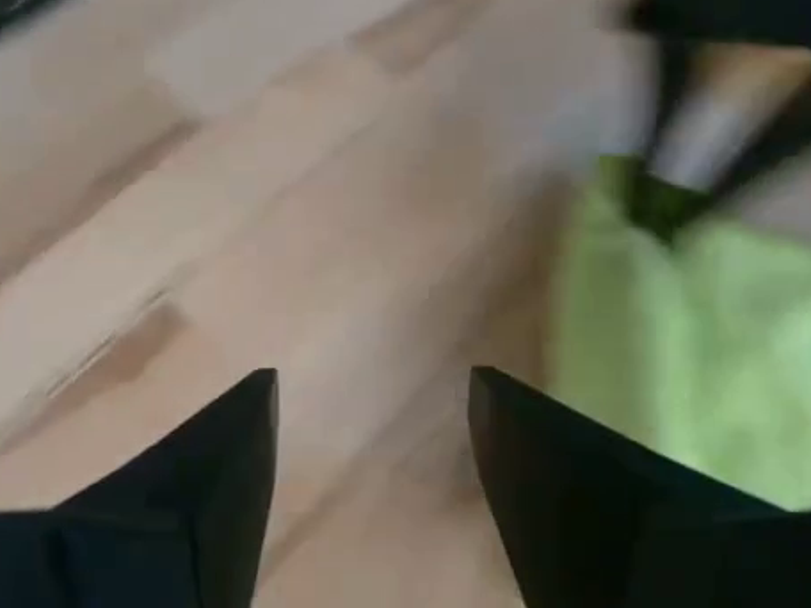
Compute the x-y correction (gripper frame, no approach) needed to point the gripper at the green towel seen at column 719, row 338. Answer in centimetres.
It's 12.3 centimetres right and 2.6 centimetres down.

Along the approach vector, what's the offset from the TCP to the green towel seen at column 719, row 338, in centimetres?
8.0 centimetres more.

